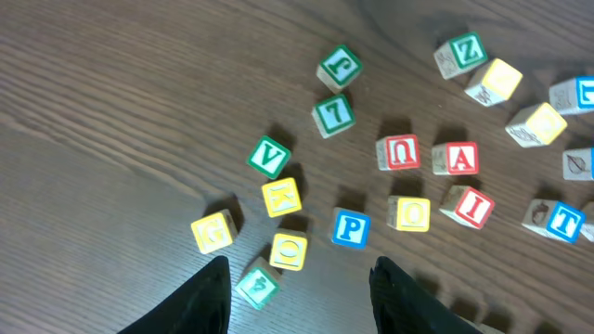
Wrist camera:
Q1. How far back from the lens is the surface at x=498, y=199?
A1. Depth: 307 millimetres.

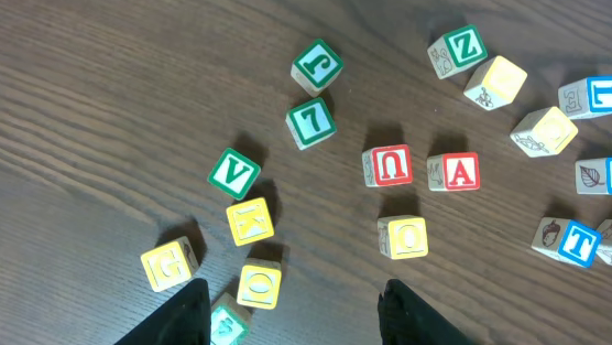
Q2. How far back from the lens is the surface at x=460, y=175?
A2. Depth: 287 millimetres.

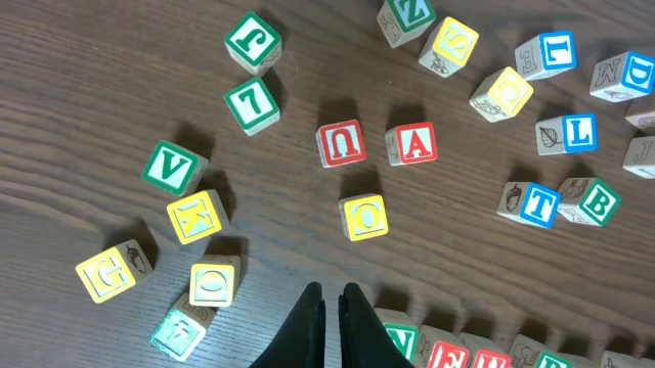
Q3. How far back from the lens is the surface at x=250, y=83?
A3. Depth: 236 millimetres.

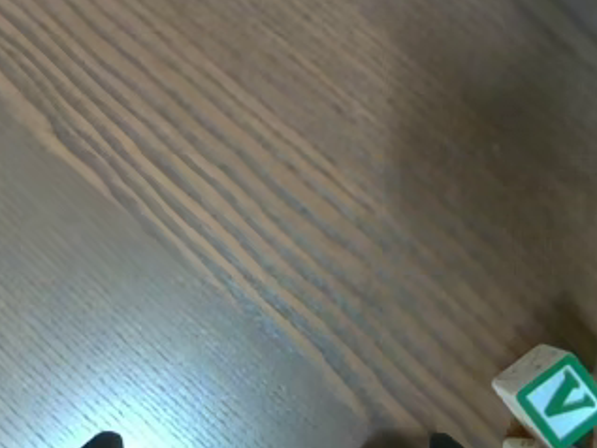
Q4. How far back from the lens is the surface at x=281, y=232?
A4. Depth: 285 millimetres.

